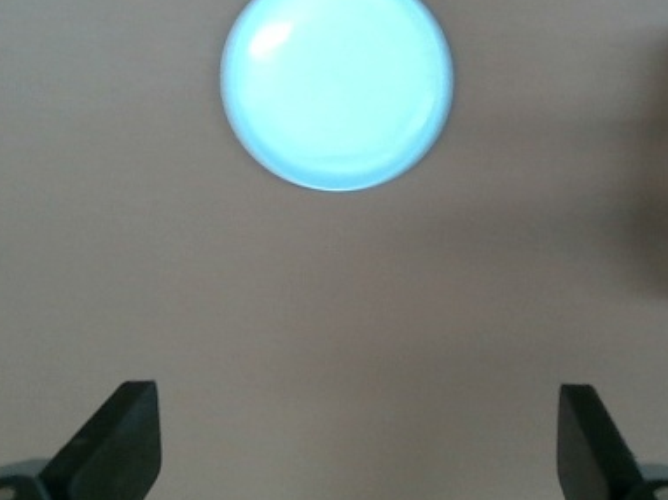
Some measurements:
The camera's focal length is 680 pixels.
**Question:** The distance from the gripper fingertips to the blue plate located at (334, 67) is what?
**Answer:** 43.9 cm

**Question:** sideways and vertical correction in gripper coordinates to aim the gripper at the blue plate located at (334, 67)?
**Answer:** 4.6 cm left; 11.0 cm up

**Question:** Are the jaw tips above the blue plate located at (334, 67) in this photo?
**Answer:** no

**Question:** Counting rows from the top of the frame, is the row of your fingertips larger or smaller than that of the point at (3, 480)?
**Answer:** smaller

